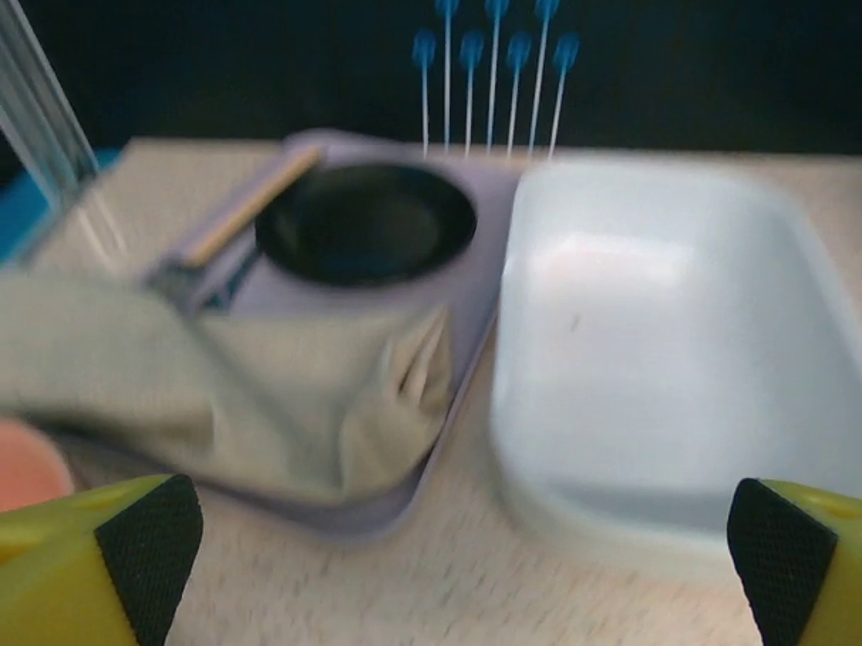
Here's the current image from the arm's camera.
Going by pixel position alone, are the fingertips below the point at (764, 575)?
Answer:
No
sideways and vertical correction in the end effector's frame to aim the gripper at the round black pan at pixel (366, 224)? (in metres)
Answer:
Left by 0.069 metres, down by 0.053 metres
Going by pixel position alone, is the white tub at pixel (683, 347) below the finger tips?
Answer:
No
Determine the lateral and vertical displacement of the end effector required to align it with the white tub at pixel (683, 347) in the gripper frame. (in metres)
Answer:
Right by 0.129 metres, down by 0.098 metres
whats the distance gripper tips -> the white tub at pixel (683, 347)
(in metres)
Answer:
About 0.267 metres
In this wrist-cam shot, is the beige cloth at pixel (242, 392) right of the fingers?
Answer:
No
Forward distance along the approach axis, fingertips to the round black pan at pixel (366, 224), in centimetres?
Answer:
About 30.1 centimetres
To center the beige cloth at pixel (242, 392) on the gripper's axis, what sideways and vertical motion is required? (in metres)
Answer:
Left by 0.103 metres, down by 0.080 metres
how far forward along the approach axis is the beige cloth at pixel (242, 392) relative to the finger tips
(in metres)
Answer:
About 0.141 metres
